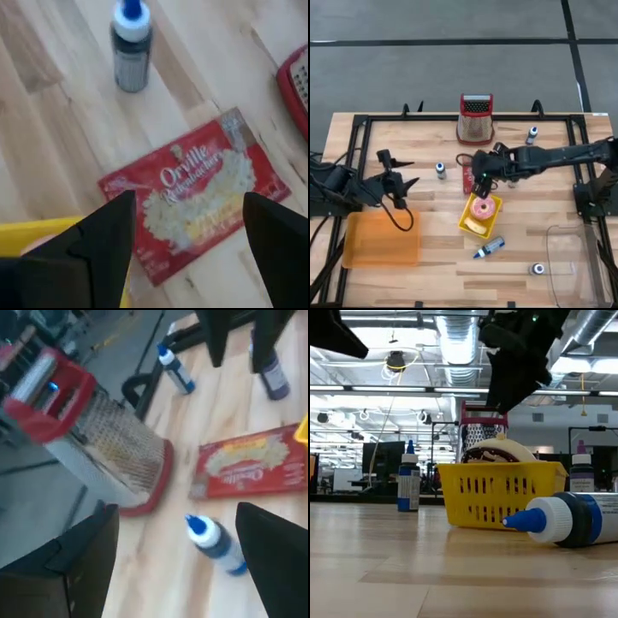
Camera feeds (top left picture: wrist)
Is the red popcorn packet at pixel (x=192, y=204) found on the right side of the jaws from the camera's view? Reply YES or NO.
YES.
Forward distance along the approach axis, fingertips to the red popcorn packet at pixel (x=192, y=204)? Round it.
0.13 m.
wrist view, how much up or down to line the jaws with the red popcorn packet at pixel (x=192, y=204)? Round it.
Down by 0.08 m.
